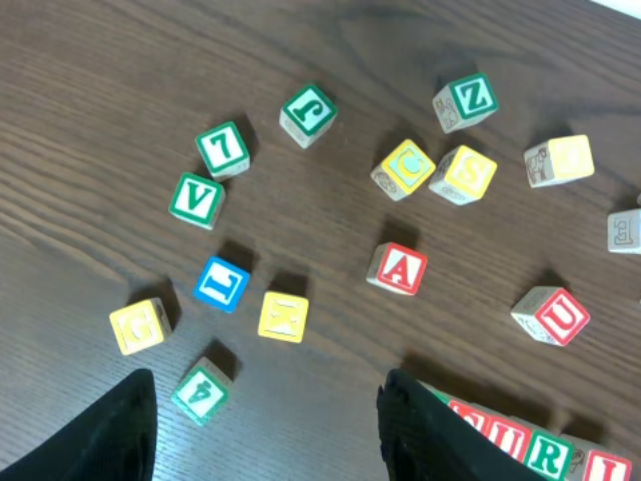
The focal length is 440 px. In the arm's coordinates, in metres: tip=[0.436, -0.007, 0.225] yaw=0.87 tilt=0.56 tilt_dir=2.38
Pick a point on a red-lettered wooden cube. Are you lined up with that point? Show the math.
Red-lettered wooden cube: at (397, 267)
Going straight down, the gripper lands at: (249, 319)
Gap right in the image ≈ 0.102 m
Gap up in the image ≈ 0.037 m
Image right, in the arm's axes = (cos(yaw), sin(yaw)) = (cos(0.87), sin(0.87)) = (0.645, 0.764)
Image up, in the arm's axes = (-sin(yaw), cos(yaw)) = (-0.764, 0.645)
Move = gap right × image right + gap up × image up = 0.102 × (0.645, 0.764) + 0.037 × (-0.764, 0.645) = (0.038, 0.102) m
Target = tip + move = (0.436, -0.007) + (0.038, 0.102) = (0.474, 0.095) m
Length of the move = √(0.038² + 0.102²) = 0.109 m
Lined up (within 0.02 m)? 0.109 ≥ 0.02, so no
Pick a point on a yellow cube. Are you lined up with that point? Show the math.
Yellow cube: at (283, 307)
Going straight down, the gripper lands at: (249, 319)
Gap right in the image ≈ 0.024 m
Gap up in the image ≈ 0.009 m
Image right, in the arm's axes = (cos(yaw), sin(yaw)) = (cos(0.87), sin(0.87)) = (0.645, 0.764)
Image up, in the arm's axes = (-sin(yaw), cos(yaw)) = (-0.764, 0.645)
Move = gap right × image right + gap up × image up = 0.024 × (0.645, 0.764) + 0.009 × (-0.764, 0.645) = (0.009, 0.024) m
Target = tip + move = (0.436, -0.007) + (0.009, 0.024) = (0.445, 0.017) m
Length of the move = √(0.009² + 0.024²) = 0.026 m
Lined up (within 0.02 m)? 0.026 ≥ 0.02, so no
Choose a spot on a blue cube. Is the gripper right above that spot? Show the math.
Blue cube: at (225, 279)
Going straight down, the gripper lands at: (249, 319)
Gap right in the image ≈ -0.017 m
Gap up in the image ≈ 0.028 m
Image right, in the arm's axes = (cos(yaw), sin(yaw)) = (cos(0.87), sin(0.87)) = (0.645, 0.764)
Image up, in the arm's axes = (-sin(yaw), cos(yaw)) = (-0.764, 0.645)
Move = gap right × image right + gap up × image up = -0.017 × (0.645, 0.764) + 0.028 × (-0.764, 0.645) = (-0.032, 0.005) m
Target = tip + move = (0.436, -0.007) + (-0.032, 0.005) = (0.404, -0.002) m
Length of the move = √((-0.032)² + 0.005²) = 0.032 m
Lined up (within 0.02 m)? 0.032 ≥ 0.02, so no
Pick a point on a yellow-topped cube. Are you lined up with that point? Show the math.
Yellow-topped cube: at (405, 169)
Going straight down, the gripper lands at: (249, 319)
Gap right in the image ≈ 0.108 m
Gap up in the image ≈ 0.107 m
Image right, in the arm's axes = (cos(yaw), sin(yaw)) = (cos(0.87), sin(0.87)) = (0.645, 0.764)
Image up, in the arm's axes = (-sin(yaw), cos(yaw)) = (-0.764, 0.645)
Move = gap right × image right + gap up × image up = 0.108 × (0.645, 0.764) + 0.107 × (-0.764, 0.645) = (-0.012, 0.152) m
Target = tip + move = (0.436, -0.007) + (-0.012, 0.152) = (0.424, 0.145) m
Length of the move = √((-0.012)² + 0.152²) = 0.152 m
Lined up (within 0.02 m)? 0.152 ≥ 0.02, so no
